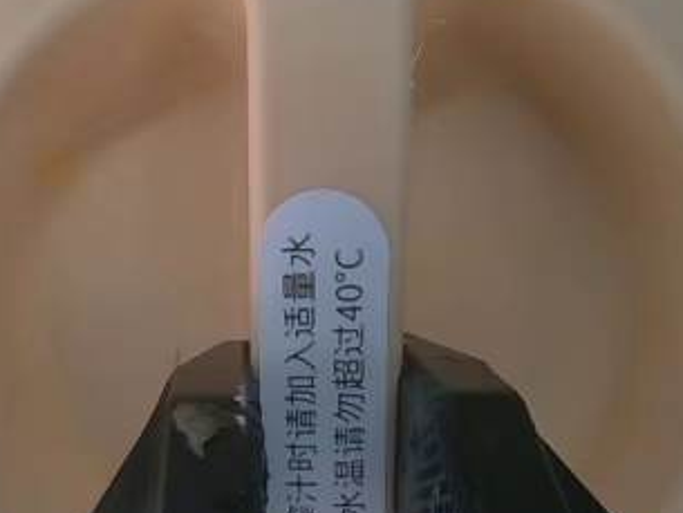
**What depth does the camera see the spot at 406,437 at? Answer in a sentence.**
The spot at 406,437 lies at roughly 0.089 m from the camera.

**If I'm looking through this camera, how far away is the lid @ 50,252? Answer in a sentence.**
In this image, the depth of the lid @ 50,252 is roughly 0.111 m.

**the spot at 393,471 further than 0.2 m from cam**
No.

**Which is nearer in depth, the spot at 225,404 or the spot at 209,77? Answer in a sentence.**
The spot at 225,404 and the spot at 209,77 differ in depth, and the closer of them is the spot at 225,404.

